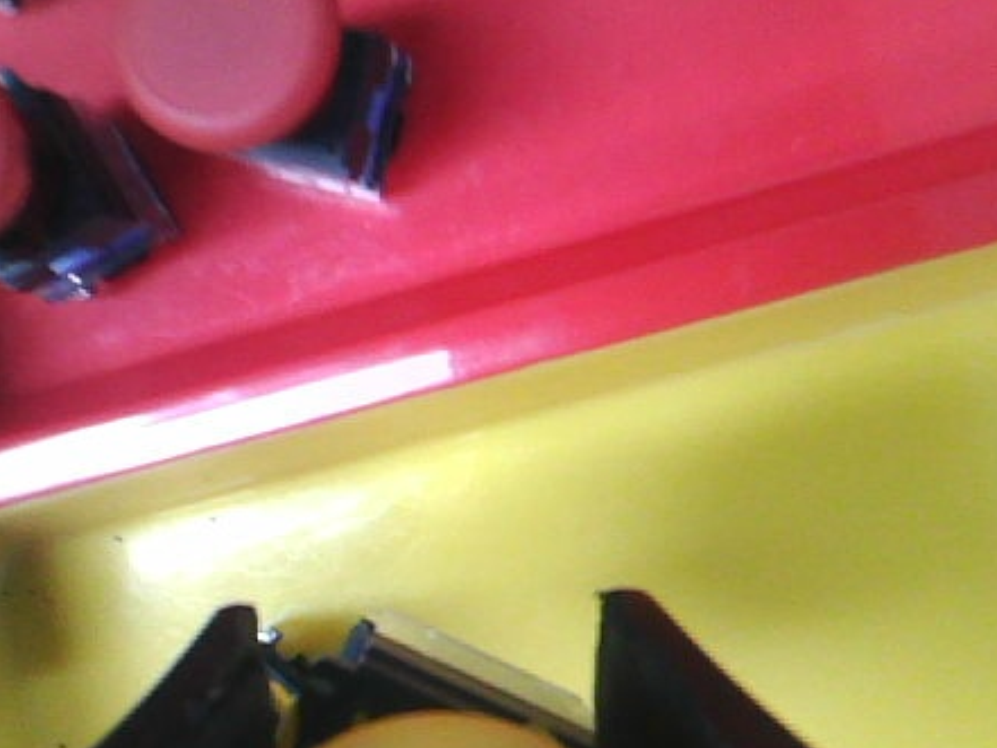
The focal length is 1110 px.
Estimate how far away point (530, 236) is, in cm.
24.7
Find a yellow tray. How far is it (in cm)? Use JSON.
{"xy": [878, 482], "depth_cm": 24.0}
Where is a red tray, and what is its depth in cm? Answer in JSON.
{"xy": [713, 91], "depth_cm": 24.1}
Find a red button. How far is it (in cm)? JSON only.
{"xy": [231, 12], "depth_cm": 18.0}
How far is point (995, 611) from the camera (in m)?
0.236
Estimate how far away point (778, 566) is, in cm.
24.3
